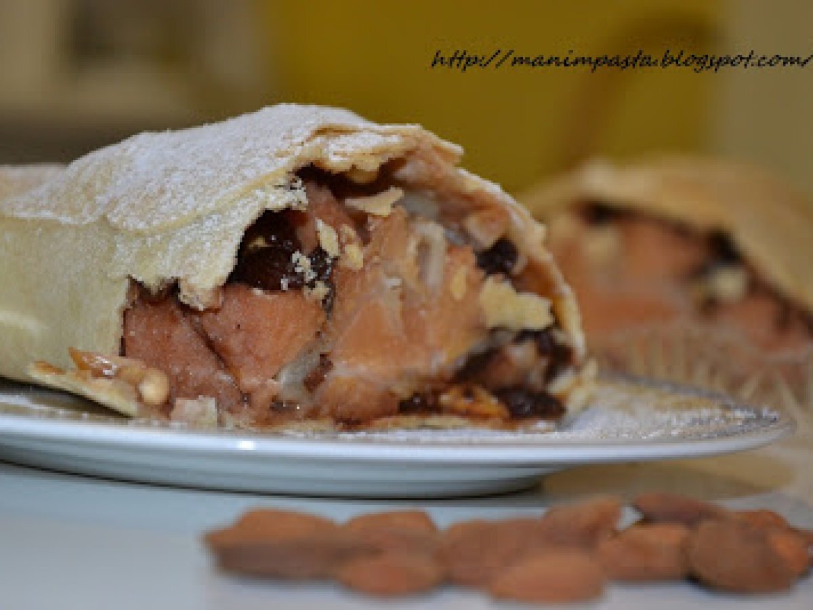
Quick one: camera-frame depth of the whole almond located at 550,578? ~14.9 inches
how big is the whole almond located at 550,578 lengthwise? ~0.8 inches
